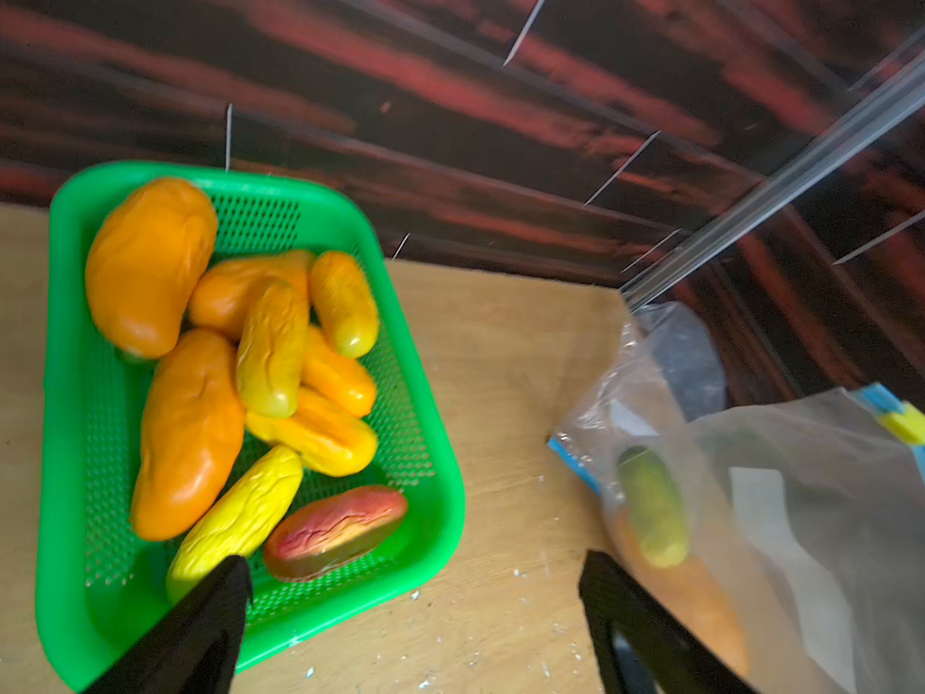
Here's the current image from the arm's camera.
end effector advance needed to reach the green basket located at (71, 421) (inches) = 5.1
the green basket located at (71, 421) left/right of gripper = left
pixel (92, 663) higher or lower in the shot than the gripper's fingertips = lower
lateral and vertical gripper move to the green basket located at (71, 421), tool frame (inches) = 8.0 to the left and 2.1 down
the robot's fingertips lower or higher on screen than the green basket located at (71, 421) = lower
